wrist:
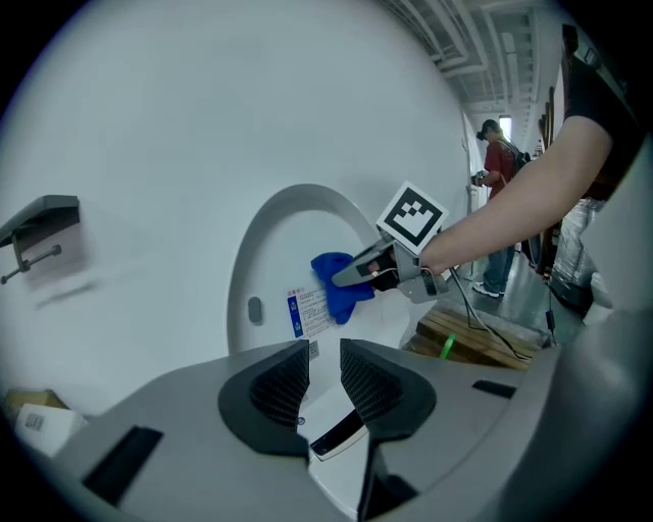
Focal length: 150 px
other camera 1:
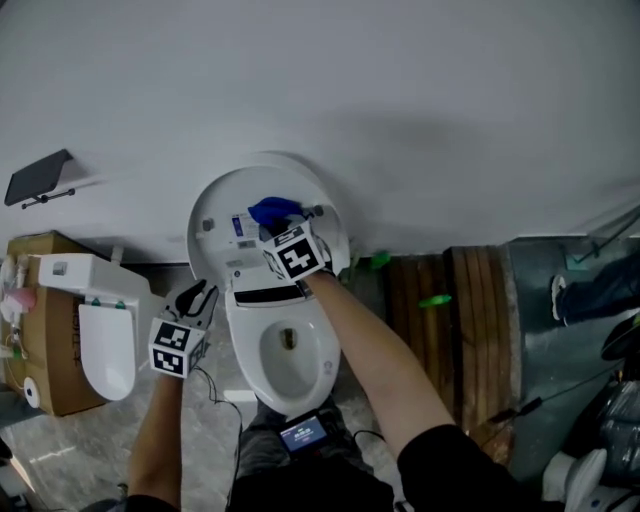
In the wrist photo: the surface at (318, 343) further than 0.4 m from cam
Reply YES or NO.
NO
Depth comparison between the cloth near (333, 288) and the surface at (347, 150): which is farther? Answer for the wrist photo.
The surface at (347, 150)
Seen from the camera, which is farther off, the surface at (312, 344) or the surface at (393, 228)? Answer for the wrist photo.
The surface at (312, 344)
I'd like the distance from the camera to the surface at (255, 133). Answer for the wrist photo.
0.243 m
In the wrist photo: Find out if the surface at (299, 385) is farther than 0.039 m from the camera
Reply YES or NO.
YES
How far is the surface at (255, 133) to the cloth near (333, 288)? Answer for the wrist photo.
0.348 m
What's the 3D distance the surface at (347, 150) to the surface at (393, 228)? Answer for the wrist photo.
0.335 m
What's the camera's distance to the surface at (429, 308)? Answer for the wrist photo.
1.121 m
